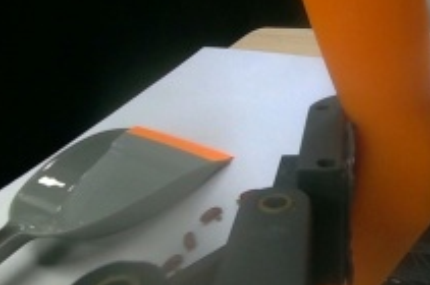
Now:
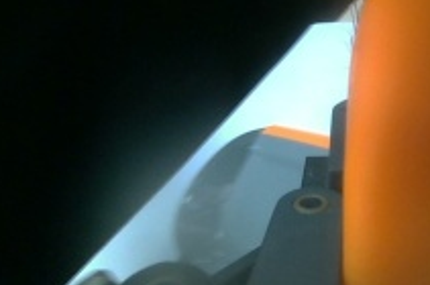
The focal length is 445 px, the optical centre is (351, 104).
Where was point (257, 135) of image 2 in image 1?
[121, 133]
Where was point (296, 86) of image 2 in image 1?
[170, 96]
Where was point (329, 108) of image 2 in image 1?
[189, 116]
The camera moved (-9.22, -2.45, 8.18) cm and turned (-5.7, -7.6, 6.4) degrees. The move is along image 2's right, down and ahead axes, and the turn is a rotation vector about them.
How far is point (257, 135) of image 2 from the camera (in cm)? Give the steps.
Same point in image 1: (121, 133)
Lens distortion: small
Corrected for the turn = (121, 133) rotated by (5.7, 7.6, -6.4) degrees = (194, 109)
Disparity in x = 194 - 257 = -63 px
Pixels from centre = 194 - 351 = -157 px
Depth = (focal length * move right - pixels from centre * move ahead) / disparity = (445 * (-9.22) - (-157) * 8.18) / (-63) = (-4102.9 - (-1284.26)) / (-63) = -2818.64 / (-63) = 44.7 cm
